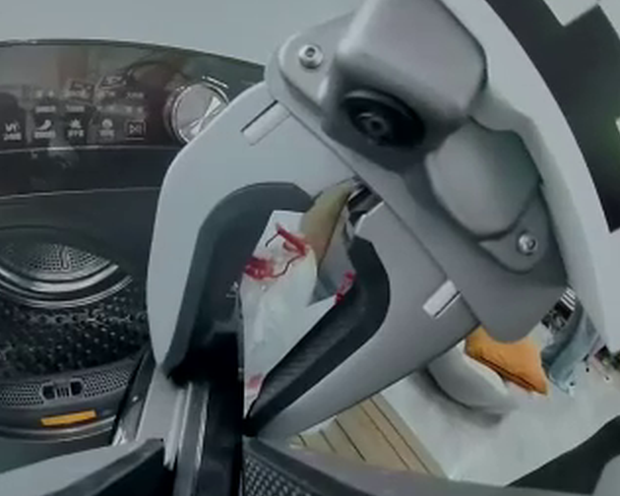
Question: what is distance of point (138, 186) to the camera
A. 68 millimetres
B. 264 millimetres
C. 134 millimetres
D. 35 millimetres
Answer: B

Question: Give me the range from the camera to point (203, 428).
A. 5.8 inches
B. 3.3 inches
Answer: B

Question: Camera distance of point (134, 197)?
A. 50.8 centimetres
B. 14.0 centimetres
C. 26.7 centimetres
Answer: C

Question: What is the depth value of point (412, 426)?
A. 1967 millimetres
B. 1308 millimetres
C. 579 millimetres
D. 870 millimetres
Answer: B

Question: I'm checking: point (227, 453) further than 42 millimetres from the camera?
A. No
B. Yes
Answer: B

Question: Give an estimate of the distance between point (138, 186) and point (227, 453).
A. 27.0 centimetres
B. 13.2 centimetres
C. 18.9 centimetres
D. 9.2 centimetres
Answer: A

